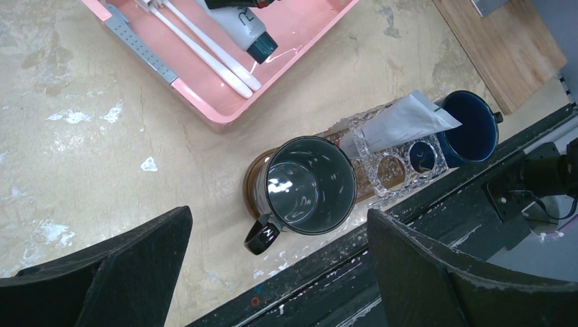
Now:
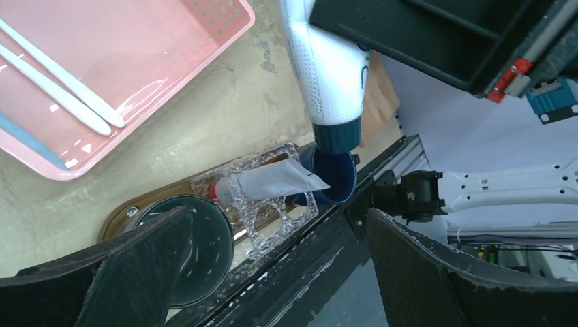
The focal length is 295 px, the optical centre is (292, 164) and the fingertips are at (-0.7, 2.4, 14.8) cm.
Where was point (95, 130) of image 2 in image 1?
[241, 93]
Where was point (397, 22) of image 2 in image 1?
out of view
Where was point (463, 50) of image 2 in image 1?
out of view
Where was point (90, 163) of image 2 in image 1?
[238, 112]
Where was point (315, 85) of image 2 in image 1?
out of view
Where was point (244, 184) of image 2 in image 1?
[367, 131]
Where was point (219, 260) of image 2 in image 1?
[343, 193]
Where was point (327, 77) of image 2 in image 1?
out of view
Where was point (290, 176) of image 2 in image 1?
[415, 115]
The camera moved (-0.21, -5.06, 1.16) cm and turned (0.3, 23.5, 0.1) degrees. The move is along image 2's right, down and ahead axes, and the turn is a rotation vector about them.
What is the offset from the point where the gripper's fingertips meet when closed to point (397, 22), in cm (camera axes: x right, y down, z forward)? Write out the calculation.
In image 1: out of view, so can't triangulate
Depth by eye ≈ 12.9 cm
Right of the camera = (x - centre x) · depth / focal length = (397 - 292) · 12.9 / 295 = 4.6 cm
Down from the camera = (y - centre y) · depth / focal length = (22 - 164) · 12.9 / 295 = -6.2 cm
From the fingertips = (right, down, depth) - fingertips = (4.6, -6.2, 12.9) - (-0.7, 2.4, 14.8) = (5.3, -8.6, -1.9) cm
Would closing now pinch that exact spot? no
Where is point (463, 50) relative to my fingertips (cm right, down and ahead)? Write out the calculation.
In image 1: out of view, so can't triangulate
Depth by eye ≈ 13.3 cm
Right of the camera = (x - centre x) · depth / focal length = (463 - 292) · 13.3 / 295 = 7.7 cm
Down from the camera = (y - centre y) · depth / focal length = (50 - 164) · 13.3 / 295 = -5.1 cm
From the fingertips = (right, down, depth) - fingertips = (7.7, -5.1, 13.3) - (-0.7, 2.4, 14.8) = (8.4, -7.5, -1.5) cm
Would closing now pinch that exact spot? no
